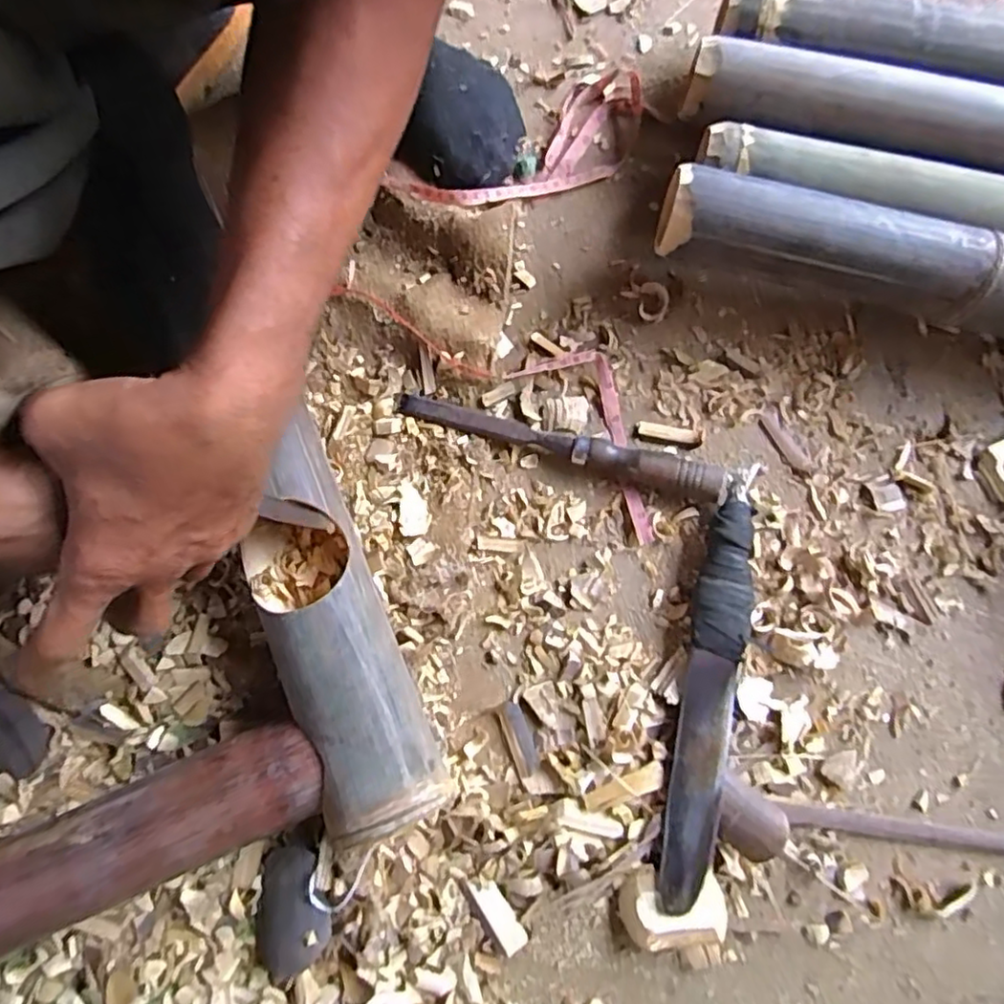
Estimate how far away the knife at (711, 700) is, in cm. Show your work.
Edges: (740, 498), (672, 917)
Real size across the view ~ 28.1 cm
Size in the image = sqrt((740 - 672)**2 + (917 - 498)**2) = 424 px
Focal length ~ 640 px
Distance = focal length * real size / size in the image = 640 * 28.1 / 424 = 42.4 cm
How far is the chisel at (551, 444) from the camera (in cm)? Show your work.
Edges: (399, 411), (725, 487)
Real size across the view ~ 24.4 cm
Size in the image = sqrt((725 - 399)**2 + (487 - 411)**2) = 335 px
Distance = focal length * real size / size in the image = 640 * 24.4 / 335 = 46.6 cm
